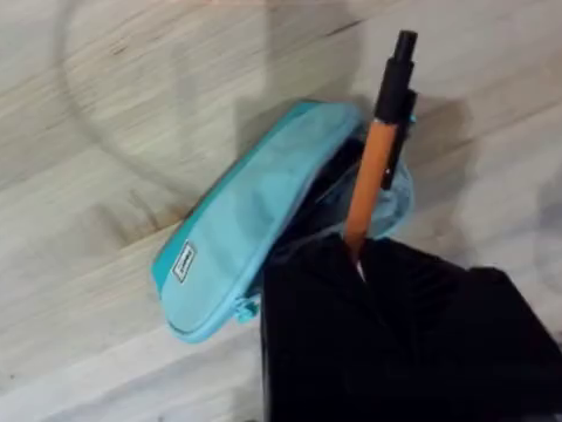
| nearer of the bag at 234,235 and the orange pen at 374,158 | the orange pen |
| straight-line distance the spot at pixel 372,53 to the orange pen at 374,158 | 19.7 cm |
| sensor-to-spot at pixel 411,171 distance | 39.2 cm |
